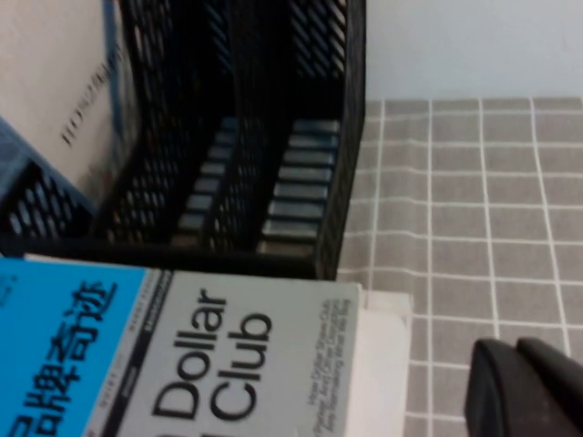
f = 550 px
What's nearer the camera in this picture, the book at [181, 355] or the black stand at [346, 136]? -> the book
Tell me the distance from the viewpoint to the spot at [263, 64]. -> ~45.8 centimeters
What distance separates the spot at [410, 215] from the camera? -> ~48.4 centimeters
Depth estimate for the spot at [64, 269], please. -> ~32.3 centimeters
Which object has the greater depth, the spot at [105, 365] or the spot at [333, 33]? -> the spot at [333, 33]
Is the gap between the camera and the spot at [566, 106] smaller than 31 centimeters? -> no
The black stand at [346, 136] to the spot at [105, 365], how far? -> ~25.1 centimeters
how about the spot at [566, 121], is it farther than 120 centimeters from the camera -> no
